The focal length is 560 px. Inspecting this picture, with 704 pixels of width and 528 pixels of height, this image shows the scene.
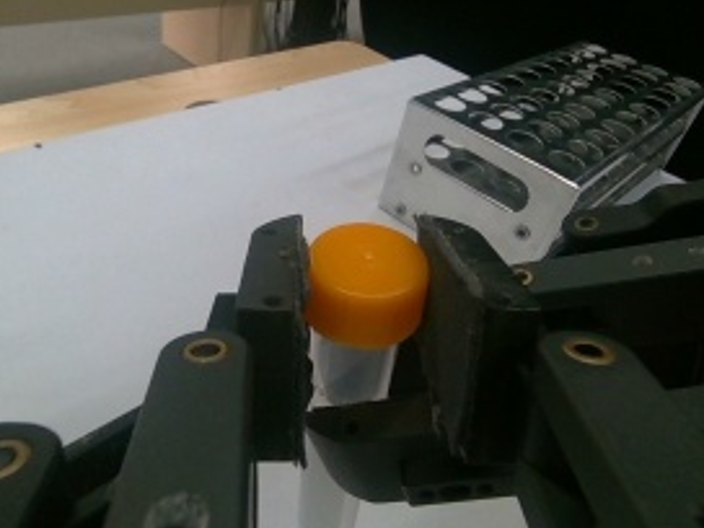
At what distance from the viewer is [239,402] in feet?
0.200

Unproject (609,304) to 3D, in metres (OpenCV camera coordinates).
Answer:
(0.052, 0.008, 0.120)

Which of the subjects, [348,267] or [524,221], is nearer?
[348,267]

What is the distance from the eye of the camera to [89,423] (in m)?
0.204

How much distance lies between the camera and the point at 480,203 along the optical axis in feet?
1.011

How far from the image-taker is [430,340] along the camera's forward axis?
3.61 inches

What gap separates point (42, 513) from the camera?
0.173ft

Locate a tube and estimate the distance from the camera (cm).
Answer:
[342, 374], 9.9 cm

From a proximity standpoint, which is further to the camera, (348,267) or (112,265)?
(112,265)

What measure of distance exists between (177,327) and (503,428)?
0.648 feet

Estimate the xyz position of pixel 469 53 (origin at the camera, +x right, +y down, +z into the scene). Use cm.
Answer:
(25.3, -45.8, 123.4)

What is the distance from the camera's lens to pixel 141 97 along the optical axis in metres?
0.446

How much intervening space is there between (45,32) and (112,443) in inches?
97.31

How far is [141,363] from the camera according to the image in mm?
230

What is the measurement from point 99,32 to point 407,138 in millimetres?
2275

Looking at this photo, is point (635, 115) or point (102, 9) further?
point (102, 9)

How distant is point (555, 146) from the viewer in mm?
298

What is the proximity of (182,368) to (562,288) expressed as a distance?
83 millimetres
